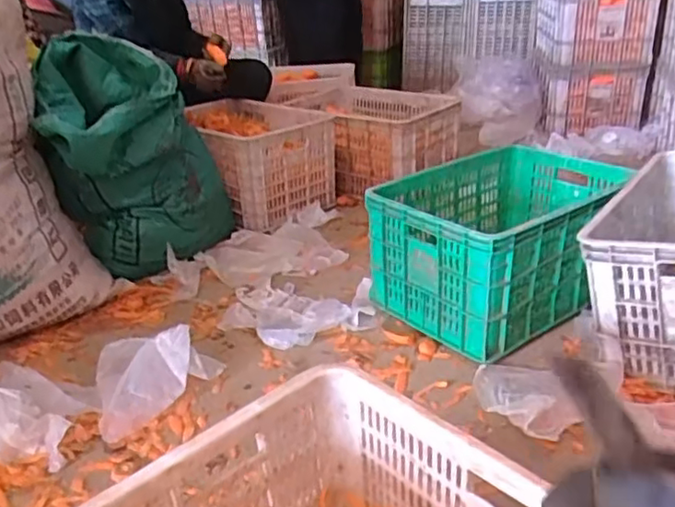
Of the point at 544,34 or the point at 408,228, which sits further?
the point at 544,34

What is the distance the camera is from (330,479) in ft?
2.622

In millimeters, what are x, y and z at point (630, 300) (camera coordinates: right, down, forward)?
(470, 76, 1023)

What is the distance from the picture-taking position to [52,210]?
54.24 inches

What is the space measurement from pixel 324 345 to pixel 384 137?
79.7 centimetres

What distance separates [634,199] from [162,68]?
1.067 metres

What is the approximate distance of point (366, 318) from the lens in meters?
1.321

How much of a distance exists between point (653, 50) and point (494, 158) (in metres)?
1.182

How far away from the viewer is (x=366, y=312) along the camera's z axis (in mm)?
1337

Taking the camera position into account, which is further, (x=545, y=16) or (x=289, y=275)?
(x=545, y=16)

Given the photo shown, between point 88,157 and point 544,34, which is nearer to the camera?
point 88,157

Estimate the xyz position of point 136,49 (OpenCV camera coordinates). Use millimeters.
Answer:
(-480, -488, 1528)

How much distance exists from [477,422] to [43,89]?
46.31 inches

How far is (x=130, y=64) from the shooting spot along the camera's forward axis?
1573mm

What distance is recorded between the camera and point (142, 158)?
4.761 ft

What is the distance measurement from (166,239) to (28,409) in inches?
21.67

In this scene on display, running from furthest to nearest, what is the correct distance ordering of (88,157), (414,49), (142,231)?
(414,49) > (142,231) > (88,157)

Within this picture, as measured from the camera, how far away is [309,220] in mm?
1776

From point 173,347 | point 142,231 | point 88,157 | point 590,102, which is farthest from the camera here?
point 590,102

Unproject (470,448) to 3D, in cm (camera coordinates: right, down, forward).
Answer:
(13.0, 19.1, 62.4)

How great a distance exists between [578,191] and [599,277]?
0.459m

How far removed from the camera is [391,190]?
1.359 m

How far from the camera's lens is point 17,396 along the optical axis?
3.440 ft
